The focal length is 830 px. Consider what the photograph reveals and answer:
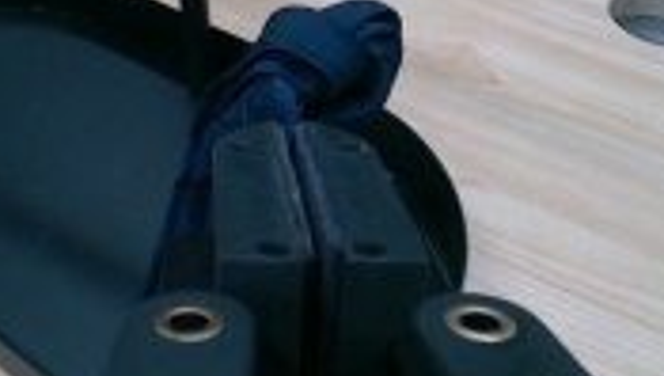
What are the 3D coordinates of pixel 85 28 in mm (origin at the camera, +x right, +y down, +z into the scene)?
(-118, -76, 380)

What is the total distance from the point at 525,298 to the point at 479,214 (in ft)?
0.127

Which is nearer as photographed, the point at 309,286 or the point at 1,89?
the point at 309,286

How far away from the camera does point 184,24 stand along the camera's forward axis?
0.322 m

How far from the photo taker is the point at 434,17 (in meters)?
0.401

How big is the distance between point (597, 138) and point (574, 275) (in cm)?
7.3

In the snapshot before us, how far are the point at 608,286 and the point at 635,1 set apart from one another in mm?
190

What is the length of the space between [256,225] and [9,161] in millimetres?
267

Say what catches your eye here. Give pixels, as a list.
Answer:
- dark blue knotted cord (309, 70)

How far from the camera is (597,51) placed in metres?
0.387

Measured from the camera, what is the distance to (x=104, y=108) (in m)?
0.344

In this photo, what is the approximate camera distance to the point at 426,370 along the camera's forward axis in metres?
0.071

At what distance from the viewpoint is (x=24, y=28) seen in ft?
1.247

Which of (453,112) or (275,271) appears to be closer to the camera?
(275,271)

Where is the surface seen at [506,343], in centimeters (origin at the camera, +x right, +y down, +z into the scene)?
(1.4, 1.3, 7.2)

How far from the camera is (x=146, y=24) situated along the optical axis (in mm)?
359

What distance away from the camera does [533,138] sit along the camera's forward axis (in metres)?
0.347

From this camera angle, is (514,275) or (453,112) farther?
(453,112)
